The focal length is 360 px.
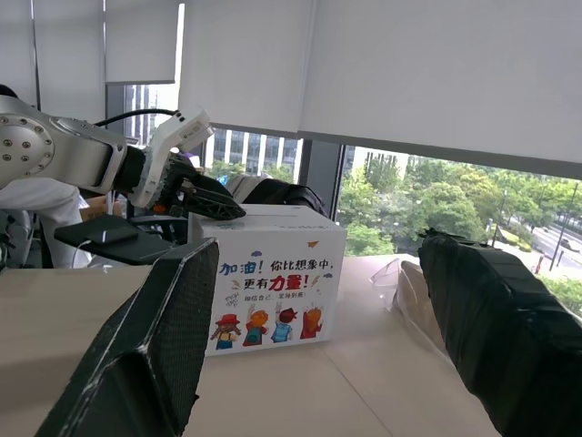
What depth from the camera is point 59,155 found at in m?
0.30

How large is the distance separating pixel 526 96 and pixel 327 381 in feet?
1.95

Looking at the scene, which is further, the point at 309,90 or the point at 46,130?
the point at 309,90

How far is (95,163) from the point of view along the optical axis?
32.4 cm

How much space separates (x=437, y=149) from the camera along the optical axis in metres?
0.75

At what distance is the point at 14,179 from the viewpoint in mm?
295

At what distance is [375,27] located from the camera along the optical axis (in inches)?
33.23

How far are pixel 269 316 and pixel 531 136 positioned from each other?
559 millimetres

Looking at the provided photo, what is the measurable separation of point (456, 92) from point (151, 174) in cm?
63.5

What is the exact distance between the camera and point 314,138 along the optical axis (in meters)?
1.04

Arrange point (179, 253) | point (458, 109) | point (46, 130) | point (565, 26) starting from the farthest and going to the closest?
point (458, 109) → point (565, 26) → point (46, 130) → point (179, 253)

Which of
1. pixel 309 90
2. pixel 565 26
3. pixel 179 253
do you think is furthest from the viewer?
pixel 309 90

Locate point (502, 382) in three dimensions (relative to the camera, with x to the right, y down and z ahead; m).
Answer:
(0.041, 0.031, 0.067)

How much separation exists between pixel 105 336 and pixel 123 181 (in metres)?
0.32

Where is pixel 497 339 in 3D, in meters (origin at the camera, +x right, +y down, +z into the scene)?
(0.040, 0.023, 0.067)

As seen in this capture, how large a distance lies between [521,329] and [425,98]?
0.80 m

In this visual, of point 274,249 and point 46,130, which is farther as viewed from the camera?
point 274,249

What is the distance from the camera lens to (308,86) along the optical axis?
3.352 feet

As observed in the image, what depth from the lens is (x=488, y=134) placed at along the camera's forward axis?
0.67 m

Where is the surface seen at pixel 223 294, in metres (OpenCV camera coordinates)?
(-0.064, 0.078, 0.375)

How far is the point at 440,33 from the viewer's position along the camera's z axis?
729 mm

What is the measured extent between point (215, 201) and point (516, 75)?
0.59 metres

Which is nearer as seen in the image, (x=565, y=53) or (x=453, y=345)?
(x=453, y=345)
